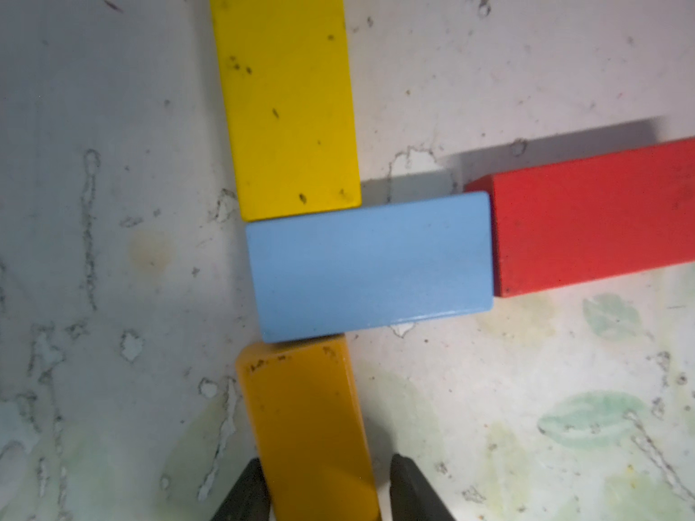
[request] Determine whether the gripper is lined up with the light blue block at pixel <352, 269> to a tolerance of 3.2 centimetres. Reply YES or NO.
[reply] NO
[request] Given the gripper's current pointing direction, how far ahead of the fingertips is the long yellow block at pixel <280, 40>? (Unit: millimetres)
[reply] Roughly 20 millimetres
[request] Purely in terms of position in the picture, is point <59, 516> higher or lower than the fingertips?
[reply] Lower
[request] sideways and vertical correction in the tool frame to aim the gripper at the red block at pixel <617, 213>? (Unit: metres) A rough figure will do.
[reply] 0.07 metres to the right, 0.07 metres up
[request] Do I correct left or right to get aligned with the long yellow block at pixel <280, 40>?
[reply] Left
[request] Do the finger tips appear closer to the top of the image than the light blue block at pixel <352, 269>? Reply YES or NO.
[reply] NO
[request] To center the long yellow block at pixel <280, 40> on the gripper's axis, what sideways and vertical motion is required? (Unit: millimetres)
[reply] 11 millimetres to the left, 103 millimetres up
